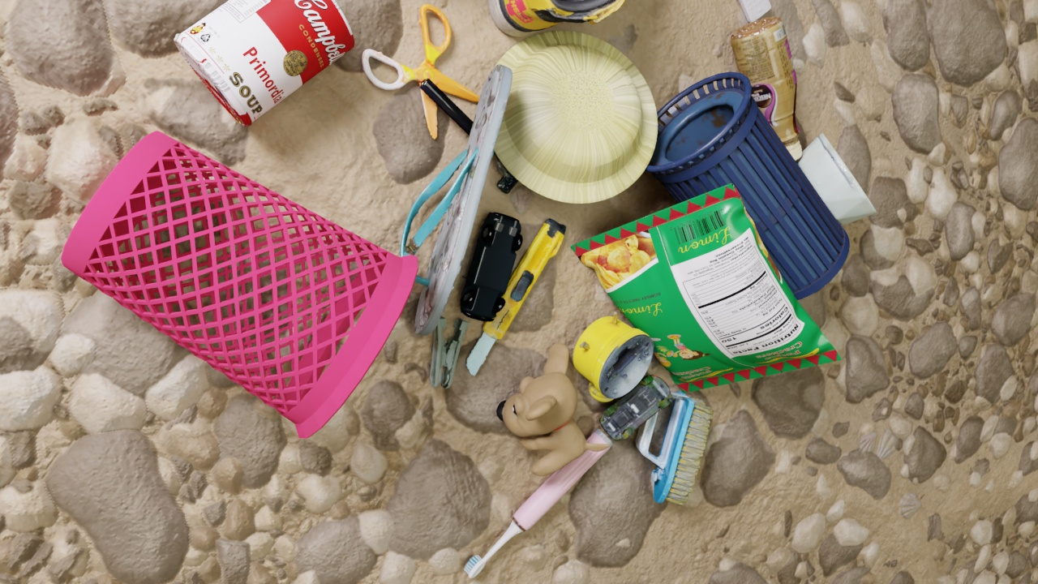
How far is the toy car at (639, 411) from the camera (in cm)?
86.9
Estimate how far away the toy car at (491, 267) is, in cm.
77.1
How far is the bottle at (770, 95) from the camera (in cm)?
86.9
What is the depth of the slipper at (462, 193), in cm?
69.5
